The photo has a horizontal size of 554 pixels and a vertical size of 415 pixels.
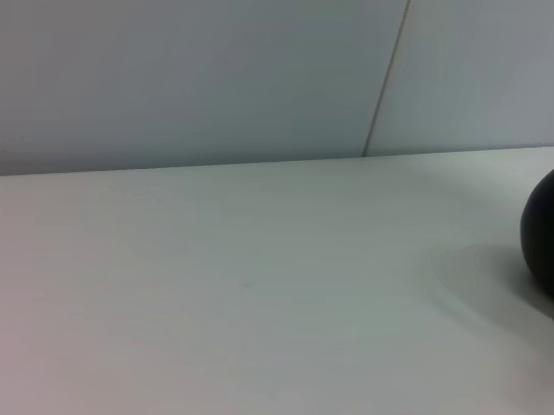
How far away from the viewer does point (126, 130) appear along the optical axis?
418mm

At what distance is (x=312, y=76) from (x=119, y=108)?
163 millimetres

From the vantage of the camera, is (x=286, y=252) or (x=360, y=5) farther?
(x=360, y=5)

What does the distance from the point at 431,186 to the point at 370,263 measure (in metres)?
0.192

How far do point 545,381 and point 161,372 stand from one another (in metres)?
0.179

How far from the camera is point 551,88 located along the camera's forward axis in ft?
2.438

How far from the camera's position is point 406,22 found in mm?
533

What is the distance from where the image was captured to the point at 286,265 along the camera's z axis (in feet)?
1.124

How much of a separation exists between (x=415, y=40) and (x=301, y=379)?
38.6cm

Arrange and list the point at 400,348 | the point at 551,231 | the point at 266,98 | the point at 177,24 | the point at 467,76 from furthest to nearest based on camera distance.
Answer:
the point at 467,76 > the point at 266,98 > the point at 177,24 > the point at 551,231 > the point at 400,348

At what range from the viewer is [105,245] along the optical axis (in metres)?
0.323

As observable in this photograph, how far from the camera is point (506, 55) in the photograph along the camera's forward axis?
0.650 m

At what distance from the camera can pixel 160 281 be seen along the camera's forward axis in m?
0.301

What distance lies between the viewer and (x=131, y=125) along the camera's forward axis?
1.372 ft

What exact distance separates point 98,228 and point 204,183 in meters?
0.106

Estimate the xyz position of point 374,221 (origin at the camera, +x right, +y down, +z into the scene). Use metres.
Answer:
(0.068, 0.010, 0.433)

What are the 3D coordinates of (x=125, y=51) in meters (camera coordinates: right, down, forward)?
(-0.095, -0.098, 0.391)

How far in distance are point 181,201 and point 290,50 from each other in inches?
6.11

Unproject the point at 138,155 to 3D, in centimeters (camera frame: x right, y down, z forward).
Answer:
(-9.7, -3.7, 43.4)

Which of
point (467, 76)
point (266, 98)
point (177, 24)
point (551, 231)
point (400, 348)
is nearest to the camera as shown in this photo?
point (400, 348)

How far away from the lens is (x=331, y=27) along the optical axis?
48.4 cm

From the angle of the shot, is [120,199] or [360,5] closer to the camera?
[120,199]
